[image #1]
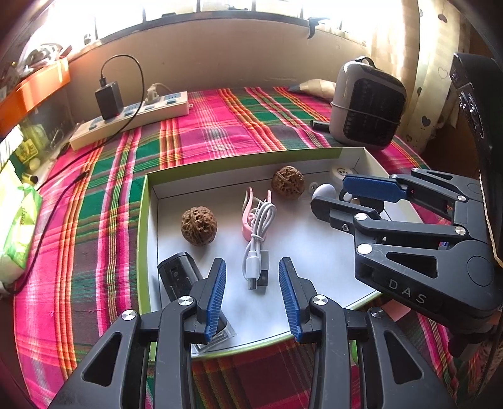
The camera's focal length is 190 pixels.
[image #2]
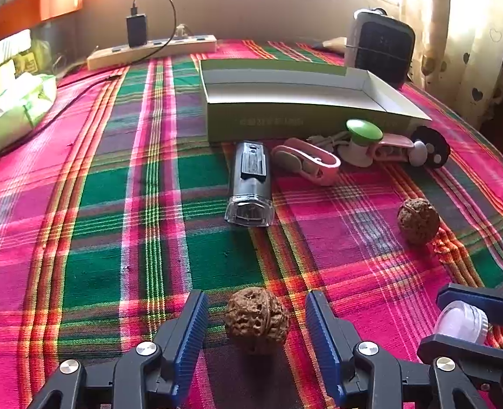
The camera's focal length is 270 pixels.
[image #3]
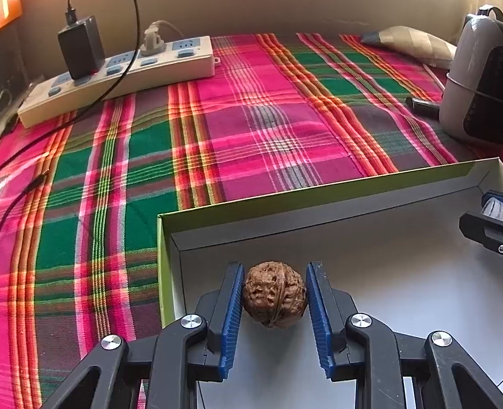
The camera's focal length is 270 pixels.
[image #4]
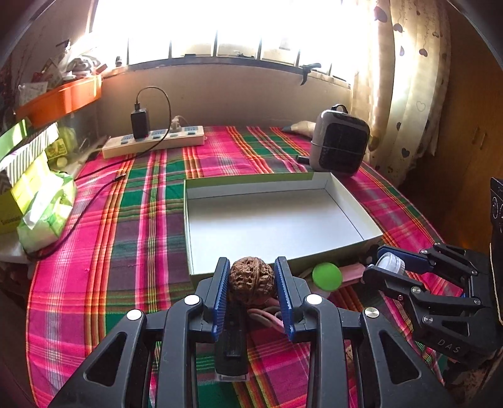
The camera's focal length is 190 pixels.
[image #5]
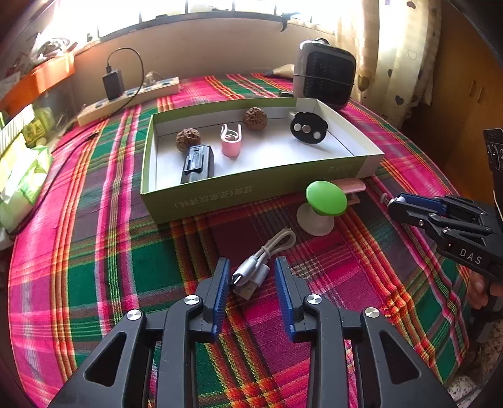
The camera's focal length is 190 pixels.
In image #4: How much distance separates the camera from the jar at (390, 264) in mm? The distance from the camera to the jar at (390, 264) is 126 mm.
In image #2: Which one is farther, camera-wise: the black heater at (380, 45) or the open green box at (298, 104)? Looking at the black heater at (380, 45) and the open green box at (298, 104), the one further back is the black heater.
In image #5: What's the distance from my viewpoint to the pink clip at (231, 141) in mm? The picture puts the pink clip at (231, 141) at a depth of 187 mm.
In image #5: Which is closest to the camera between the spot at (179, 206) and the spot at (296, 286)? Comparing the spot at (179, 206) and the spot at (296, 286), the smaller distance from the camera belongs to the spot at (296, 286).
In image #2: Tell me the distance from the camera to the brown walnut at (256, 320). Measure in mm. The z-distance from the camera to the brown walnut at (256, 320) is 98 mm.
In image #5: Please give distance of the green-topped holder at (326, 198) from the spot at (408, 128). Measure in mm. The distance of the green-topped holder at (326, 198) from the spot at (408, 128) is about 1050 mm.
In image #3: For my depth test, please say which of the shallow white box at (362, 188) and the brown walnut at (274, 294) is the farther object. Looking at the shallow white box at (362, 188) and the brown walnut at (274, 294), the one further back is the shallow white box.
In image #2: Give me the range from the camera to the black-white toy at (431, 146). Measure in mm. The camera sees the black-white toy at (431, 146) at a depth of 224 mm.
